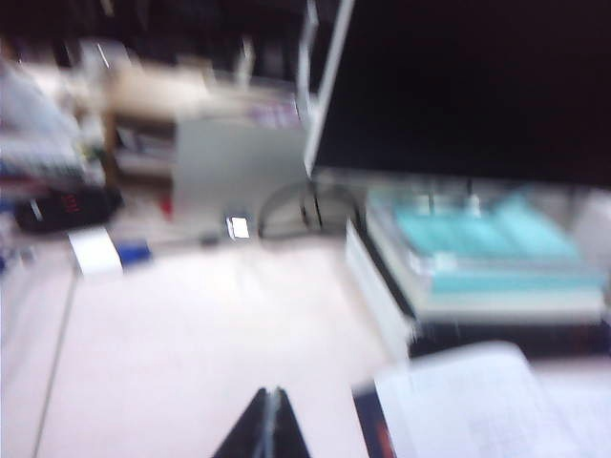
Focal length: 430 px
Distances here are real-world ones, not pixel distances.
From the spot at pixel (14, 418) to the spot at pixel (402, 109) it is 39.1 centimeters.
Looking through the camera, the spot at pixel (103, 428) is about 33.4 centimeters away.
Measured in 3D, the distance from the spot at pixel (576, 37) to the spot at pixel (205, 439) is 45.5 centimeters.
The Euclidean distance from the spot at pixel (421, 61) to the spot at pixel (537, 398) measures 30.0 centimeters.
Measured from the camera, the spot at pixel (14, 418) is 32.5 centimeters away.
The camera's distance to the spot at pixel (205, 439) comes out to 34.5 centimeters.
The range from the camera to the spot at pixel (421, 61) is 34.9 centimeters.
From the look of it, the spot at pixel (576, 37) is 37.3 centimeters from the camera.
